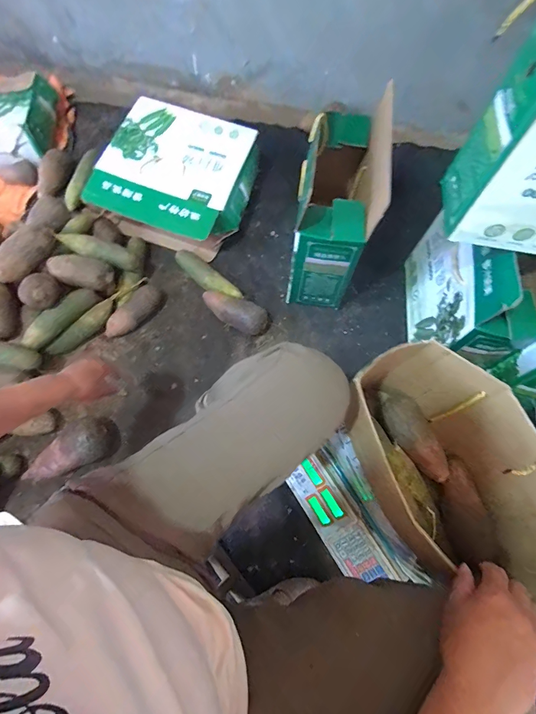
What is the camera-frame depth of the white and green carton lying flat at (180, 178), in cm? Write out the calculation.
Opposite edges: (98, 158), (247, 204)
Actual span parallel to the image plane ≈ 41.9 cm
Span in the image = √((247 - 98)² + (204 - 158)²) = 156 px
Focal length ≈ 360 px
Distance = focal length × actual span / span in the image = 360 × 41.9 / 156 = 96.7 cm
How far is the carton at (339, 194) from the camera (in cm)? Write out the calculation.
Opposite edges: (392, 81), (288, 303)
Actual span parallel to the image plane ≈ 58.5 cm
Span in the image = √((392 - 288)² + (303 - 81)²) = 245 px
Distance = focal length × actual span / span in the image = 360 × 58.5 / 245 = 86.0 cm
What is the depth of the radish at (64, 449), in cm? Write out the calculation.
Opposite edges: (22, 475), (120, 437)
Actual span parallel to the image plane ≈ 21.9 cm
Span in the image = √((120 - 22)² + (475 - 437)²) = 105 px
Distance = focal length × actual span / span in the image = 360 × 21.9 / 105 = 75.1 cm
